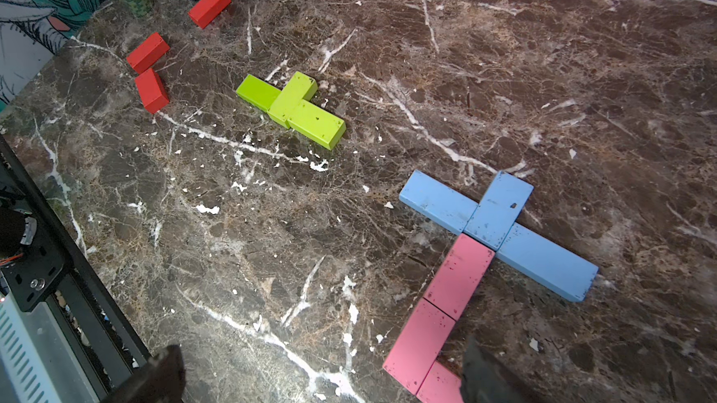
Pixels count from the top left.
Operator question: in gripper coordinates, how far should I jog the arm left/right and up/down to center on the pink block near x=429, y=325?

3.3 inches right / 3.6 inches down

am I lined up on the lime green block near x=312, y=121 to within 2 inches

yes

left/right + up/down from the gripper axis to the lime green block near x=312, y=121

0.4 inches left / 1.0 inches up

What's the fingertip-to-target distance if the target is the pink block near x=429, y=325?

6.1 inches

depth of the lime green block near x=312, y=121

11.9 inches

